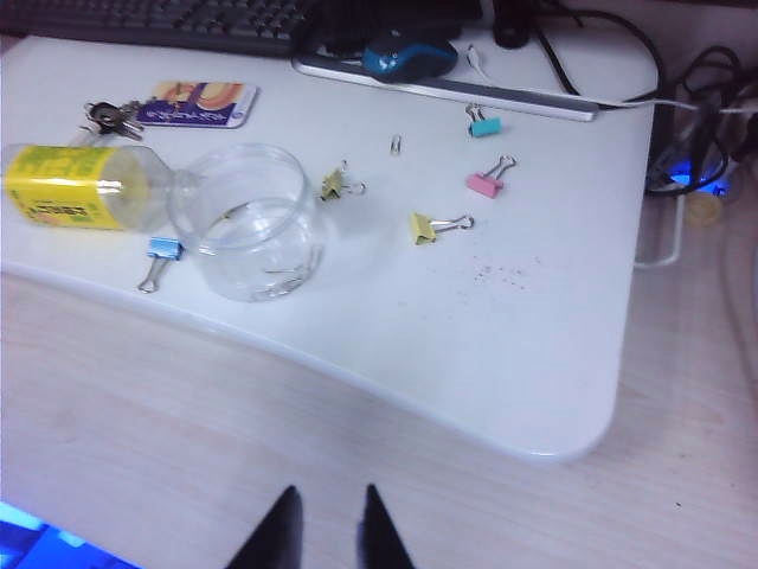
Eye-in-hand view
Q1. Which side edge of the image is the pink clip at (488, 184) not nearer to than the yellow-labelled bottle at (62, 186), left or right?
A1. left

Q2. If the camera were centred on the blue clip at (482, 127) and should pan to centre the yellow-labelled bottle at (62, 186), which pan direction would be an error, left or right?
A2. right

